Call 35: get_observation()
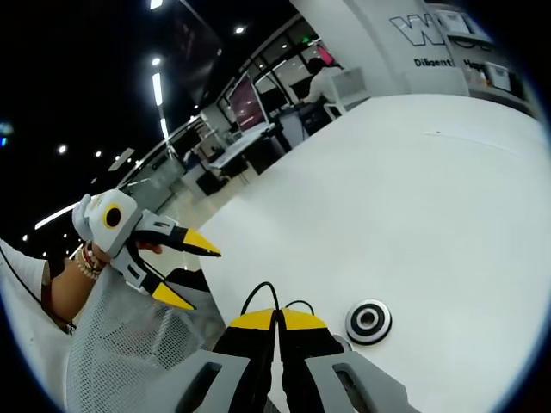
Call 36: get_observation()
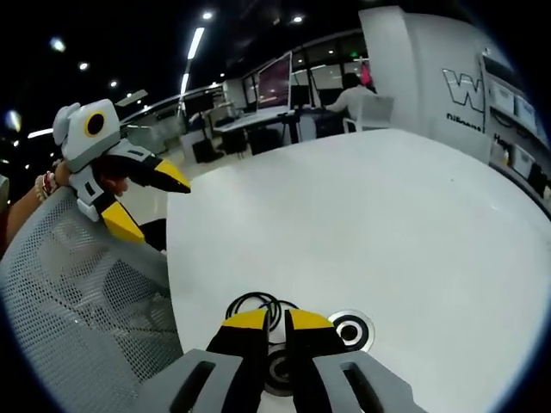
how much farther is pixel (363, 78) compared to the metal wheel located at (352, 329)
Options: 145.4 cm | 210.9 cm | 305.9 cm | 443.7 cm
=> 145.4 cm
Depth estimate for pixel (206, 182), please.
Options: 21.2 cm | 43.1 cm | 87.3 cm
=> 43.1 cm
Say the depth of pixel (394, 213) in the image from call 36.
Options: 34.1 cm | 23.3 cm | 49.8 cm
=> 23.3 cm
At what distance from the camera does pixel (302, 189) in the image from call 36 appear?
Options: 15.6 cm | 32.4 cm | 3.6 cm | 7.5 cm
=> 32.4 cm
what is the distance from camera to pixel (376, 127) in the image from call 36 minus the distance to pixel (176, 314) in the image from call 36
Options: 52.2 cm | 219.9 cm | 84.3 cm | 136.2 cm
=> 136.2 cm
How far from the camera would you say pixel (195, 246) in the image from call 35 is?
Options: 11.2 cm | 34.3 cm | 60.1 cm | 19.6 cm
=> 19.6 cm
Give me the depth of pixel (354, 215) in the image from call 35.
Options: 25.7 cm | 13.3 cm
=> 25.7 cm
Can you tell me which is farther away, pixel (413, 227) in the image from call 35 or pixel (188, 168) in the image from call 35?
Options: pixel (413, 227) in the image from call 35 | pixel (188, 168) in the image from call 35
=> pixel (188, 168) in the image from call 35
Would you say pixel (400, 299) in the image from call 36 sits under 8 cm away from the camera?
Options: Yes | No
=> No
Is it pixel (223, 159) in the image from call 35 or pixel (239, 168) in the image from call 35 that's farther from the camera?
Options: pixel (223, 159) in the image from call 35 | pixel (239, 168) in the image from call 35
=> pixel (239, 168) in the image from call 35
